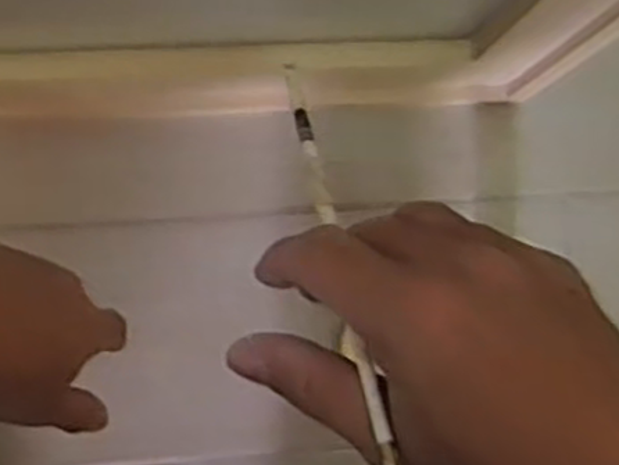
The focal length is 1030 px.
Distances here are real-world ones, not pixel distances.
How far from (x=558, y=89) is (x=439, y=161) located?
36.8 centimetres

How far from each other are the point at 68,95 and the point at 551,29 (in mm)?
391

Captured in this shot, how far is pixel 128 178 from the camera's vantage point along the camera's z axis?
2.780 ft

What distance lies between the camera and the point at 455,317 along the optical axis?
30.0 centimetres

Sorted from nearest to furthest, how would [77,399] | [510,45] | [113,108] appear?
[77,399], [510,45], [113,108]

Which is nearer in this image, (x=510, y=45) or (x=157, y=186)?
(x=510, y=45)

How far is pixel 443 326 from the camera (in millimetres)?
301

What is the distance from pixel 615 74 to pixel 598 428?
33.55 inches

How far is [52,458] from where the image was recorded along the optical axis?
0.823 m

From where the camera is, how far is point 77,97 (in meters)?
0.843

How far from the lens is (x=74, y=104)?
0.844 metres

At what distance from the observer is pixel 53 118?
844 millimetres

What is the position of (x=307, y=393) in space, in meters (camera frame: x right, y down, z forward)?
(-0.001, 0.053, 0.339)

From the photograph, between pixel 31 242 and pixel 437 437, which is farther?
pixel 31 242

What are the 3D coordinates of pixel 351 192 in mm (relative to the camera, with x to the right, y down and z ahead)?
(36, -35, 883)

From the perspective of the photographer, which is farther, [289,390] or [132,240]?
[132,240]

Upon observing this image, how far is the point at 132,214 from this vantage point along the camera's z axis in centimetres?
85.1

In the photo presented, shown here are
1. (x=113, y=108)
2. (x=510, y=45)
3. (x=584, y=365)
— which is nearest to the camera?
(x=584, y=365)

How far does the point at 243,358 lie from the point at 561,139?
910 millimetres

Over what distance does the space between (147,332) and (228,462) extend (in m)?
0.124

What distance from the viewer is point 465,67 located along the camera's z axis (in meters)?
0.792

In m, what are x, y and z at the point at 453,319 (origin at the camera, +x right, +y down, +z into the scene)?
(0.042, 0.025, 0.300)

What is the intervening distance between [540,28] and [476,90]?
169 millimetres
